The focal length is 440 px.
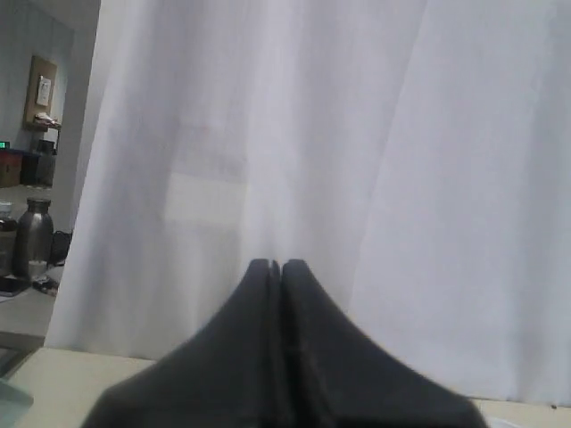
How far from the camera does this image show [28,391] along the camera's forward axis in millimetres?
542

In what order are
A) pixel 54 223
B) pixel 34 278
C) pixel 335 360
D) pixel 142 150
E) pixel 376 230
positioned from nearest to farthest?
pixel 335 360 < pixel 142 150 < pixel 376 230 < pixel 34 278 < pixel 54 223

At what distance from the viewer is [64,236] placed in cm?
106.2

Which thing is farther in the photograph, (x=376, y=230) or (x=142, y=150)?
(x=376, y=230)

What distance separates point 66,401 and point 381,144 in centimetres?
55.1

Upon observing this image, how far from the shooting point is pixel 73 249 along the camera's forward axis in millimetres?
646

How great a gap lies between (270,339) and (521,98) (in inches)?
29.92

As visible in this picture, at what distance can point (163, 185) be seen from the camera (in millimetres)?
654

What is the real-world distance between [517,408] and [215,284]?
0.531 metres

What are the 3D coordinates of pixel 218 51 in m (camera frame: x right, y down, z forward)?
(-0.096, -0.209, 0.645)

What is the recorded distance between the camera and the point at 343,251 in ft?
2.256

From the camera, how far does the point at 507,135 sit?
2.343 feet

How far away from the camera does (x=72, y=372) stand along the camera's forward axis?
23.66 inches

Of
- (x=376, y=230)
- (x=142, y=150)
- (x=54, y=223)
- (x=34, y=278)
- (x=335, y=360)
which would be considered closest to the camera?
(x=335, y=360)

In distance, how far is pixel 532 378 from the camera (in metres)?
0.750

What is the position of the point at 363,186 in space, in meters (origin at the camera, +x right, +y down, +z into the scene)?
(0.126, -0.011, 0.689)

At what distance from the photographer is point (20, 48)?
13.450 feet

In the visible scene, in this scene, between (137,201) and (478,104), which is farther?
(478,104)

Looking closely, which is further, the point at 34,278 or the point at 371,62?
the point at 34,278

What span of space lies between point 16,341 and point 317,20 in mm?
677

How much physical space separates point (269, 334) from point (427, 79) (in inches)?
26.88

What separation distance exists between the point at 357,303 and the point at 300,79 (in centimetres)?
35.8

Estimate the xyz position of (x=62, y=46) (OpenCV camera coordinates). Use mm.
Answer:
(-2077, -1380, 4165)
